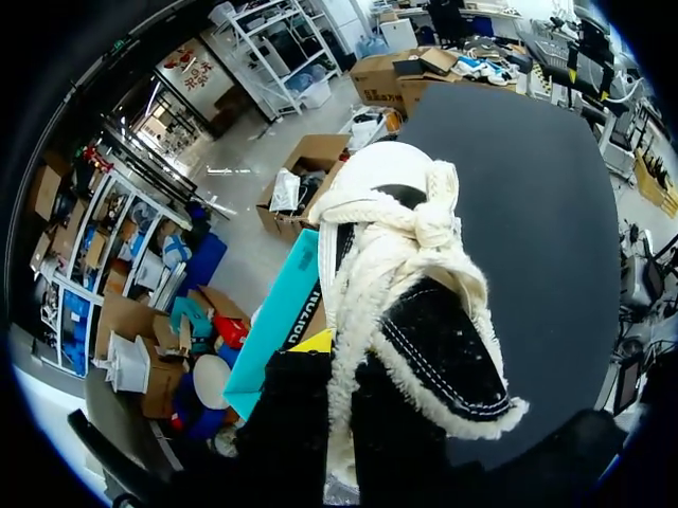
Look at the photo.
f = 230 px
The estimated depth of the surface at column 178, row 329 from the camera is 119.9 cm.
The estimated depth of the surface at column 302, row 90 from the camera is 253.7 cm.
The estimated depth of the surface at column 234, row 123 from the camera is 354.7 cm.
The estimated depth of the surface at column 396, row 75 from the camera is 126.0 cm.
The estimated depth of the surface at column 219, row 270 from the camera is 189.1 cm.
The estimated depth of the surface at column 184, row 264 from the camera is 162.7 cm.
